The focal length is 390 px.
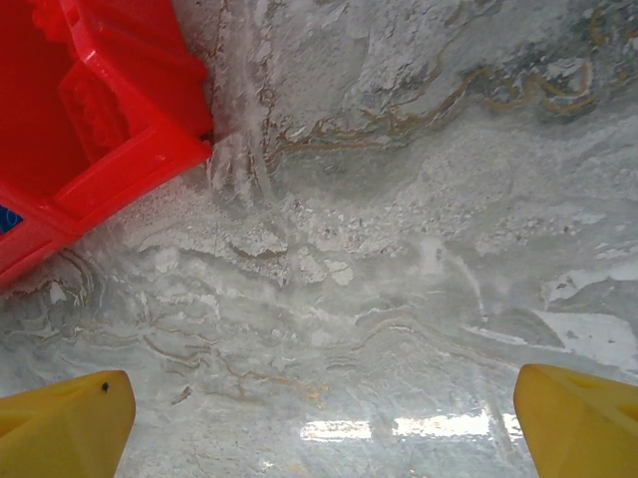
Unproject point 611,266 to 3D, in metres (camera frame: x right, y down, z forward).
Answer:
(0.112, 0.010, 0.148)

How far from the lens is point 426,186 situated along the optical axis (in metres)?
0.177

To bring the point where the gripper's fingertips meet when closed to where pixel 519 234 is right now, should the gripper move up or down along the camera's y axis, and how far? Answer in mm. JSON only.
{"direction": "up", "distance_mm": 37}

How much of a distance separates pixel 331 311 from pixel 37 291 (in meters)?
0.278

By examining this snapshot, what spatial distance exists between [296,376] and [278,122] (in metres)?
0.140

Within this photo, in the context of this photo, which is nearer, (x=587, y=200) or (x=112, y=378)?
(x=112, y=378)

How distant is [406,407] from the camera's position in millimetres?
190

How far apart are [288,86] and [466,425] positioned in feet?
0.617

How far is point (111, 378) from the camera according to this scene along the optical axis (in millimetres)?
86

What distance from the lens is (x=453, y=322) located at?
0.176m

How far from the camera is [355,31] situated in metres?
0.186

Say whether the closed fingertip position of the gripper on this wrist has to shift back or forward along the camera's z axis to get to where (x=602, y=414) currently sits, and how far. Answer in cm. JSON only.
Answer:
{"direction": "back", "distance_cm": 2.7}

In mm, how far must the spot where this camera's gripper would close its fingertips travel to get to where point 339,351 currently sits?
113

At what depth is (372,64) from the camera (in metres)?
0.183

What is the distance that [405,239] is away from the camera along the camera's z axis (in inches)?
7.21

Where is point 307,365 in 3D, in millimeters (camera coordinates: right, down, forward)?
(-7, 69, 213)

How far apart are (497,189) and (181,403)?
0.770ft

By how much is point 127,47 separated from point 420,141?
0.448ft

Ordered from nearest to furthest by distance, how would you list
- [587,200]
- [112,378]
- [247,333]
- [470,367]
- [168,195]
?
1. [112,378]
2. [587,200]
3. [470,367]
4. [247,333]
5. [168,195]

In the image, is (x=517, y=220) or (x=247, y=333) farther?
(x=247, y=333)

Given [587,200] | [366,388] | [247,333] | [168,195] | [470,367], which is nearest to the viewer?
[587,200]

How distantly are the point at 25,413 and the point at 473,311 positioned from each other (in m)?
0.158

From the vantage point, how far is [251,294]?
8.92 inches

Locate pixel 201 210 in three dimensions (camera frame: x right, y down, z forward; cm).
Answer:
(-7.3, -1.8, 23.8)

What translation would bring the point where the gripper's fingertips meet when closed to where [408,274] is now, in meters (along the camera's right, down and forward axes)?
(0.040, -0.019, 0.090)

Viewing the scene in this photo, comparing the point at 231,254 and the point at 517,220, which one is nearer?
the point at 517,220

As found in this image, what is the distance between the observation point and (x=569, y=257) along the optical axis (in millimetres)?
154
